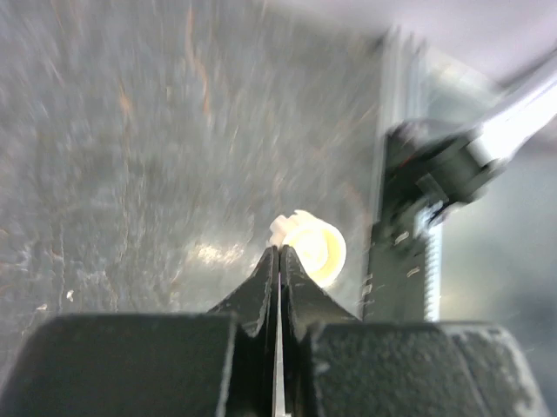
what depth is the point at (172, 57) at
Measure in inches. 17.3 inches
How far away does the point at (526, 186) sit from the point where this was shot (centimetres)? 66.1 centimetres
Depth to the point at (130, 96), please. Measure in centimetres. 40.8 centimetres
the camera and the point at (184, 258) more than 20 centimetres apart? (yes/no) yes
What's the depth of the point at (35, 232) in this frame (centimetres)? 34.2 centimetres
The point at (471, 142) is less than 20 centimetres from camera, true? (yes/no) no
